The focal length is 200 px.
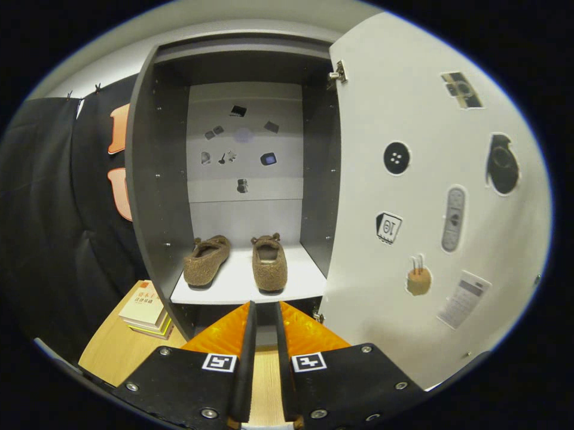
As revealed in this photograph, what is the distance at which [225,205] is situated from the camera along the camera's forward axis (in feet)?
1.873

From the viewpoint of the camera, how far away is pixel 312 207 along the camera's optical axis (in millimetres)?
543

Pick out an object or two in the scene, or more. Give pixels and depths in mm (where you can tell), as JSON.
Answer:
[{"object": "open shoe cabinet", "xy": [157, 197], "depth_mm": 348}, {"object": "shelf", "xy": [235, 287], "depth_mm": 408}, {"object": "open door", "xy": [415, 238]}, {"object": "shoes", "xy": [268, 263], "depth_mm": 391}]

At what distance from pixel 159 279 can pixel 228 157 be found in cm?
42.0

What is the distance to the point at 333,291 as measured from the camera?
0.371 m

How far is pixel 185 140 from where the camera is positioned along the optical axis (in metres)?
0.488

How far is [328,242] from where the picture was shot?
1.471 ft

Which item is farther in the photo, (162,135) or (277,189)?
(277,189)

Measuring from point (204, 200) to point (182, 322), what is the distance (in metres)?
0.413

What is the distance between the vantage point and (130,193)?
0.258 metres

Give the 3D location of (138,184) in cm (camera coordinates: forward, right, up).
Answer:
(27.3, -26.2, 6.6)

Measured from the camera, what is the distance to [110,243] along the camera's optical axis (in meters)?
0.735

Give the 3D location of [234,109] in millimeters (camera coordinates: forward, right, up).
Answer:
(502, -148, 373)

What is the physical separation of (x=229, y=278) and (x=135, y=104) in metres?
0.491

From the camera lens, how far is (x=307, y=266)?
51.5 centimetres

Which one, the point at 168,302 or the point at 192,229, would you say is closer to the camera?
the point at 168,302

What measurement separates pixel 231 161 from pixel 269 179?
0.132 meters
